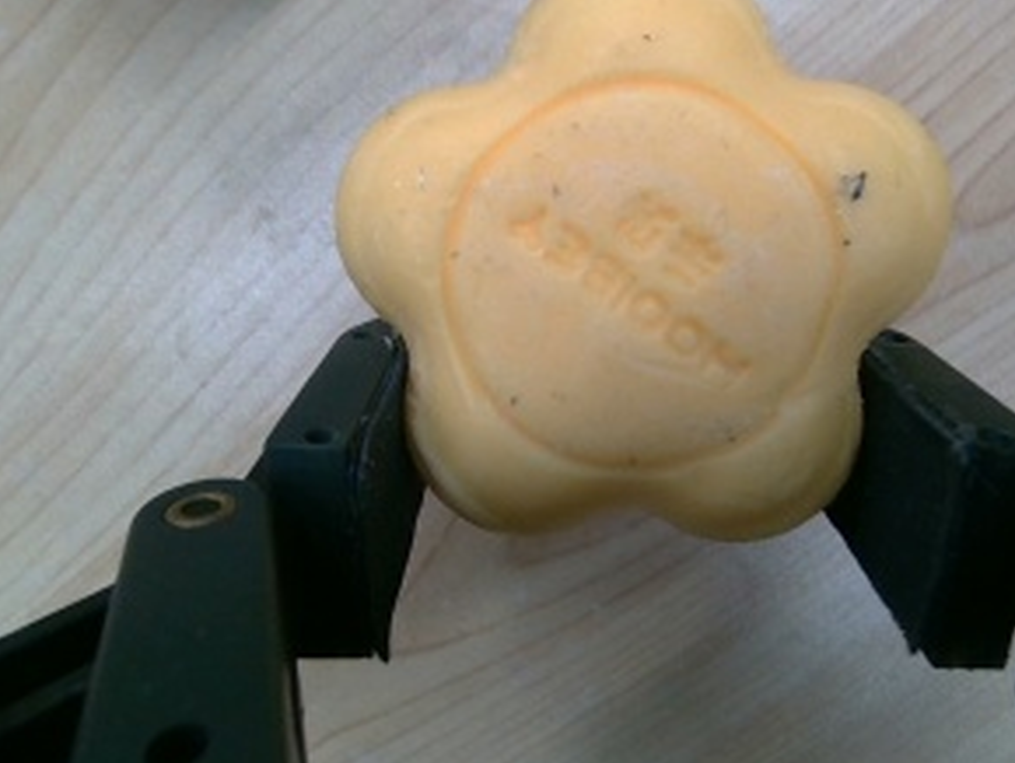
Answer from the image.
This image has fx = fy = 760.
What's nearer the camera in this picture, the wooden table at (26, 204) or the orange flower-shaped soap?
the orange flower-shaped soap
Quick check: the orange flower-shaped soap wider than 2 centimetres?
yes
